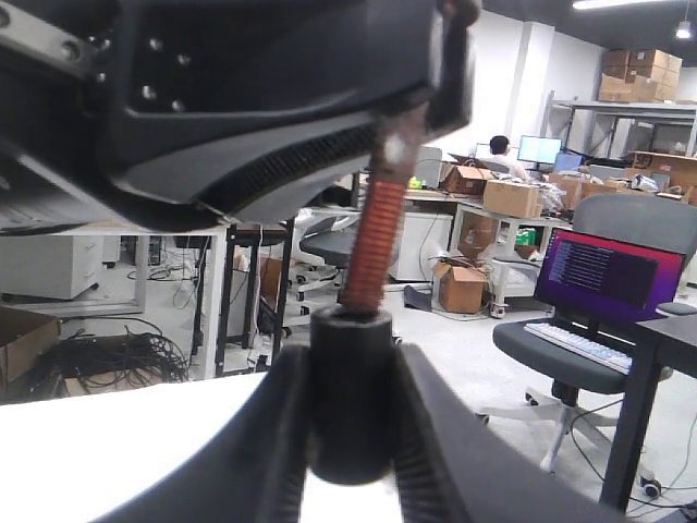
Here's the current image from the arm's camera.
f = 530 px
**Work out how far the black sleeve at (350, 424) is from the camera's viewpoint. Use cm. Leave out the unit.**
10.5

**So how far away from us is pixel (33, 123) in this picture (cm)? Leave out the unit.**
11.9

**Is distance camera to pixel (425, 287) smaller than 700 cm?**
Yes

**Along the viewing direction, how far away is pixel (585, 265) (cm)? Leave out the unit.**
201.5

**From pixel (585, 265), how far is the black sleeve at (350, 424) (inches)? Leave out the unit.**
82.9

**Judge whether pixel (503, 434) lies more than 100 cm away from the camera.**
Yes

